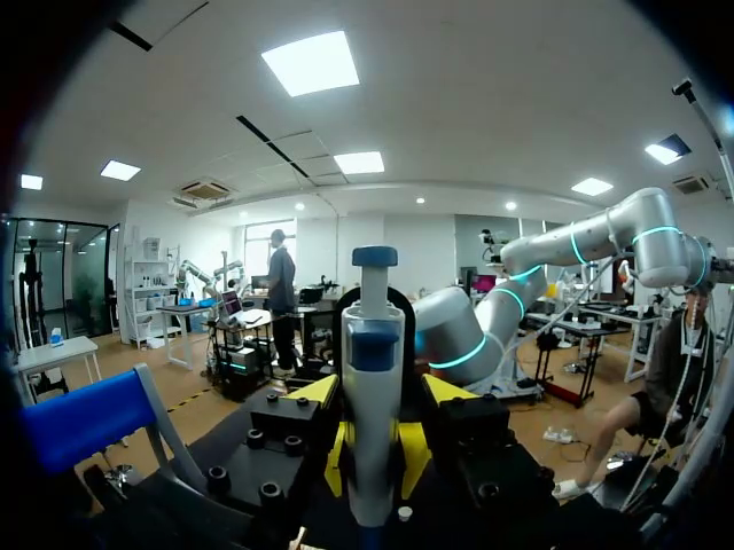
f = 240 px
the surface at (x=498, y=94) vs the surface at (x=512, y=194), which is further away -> the surface at (x=512, y=194)
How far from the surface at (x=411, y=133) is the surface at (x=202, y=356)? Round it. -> 3.9 meters
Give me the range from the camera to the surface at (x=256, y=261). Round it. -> 5.5 meters
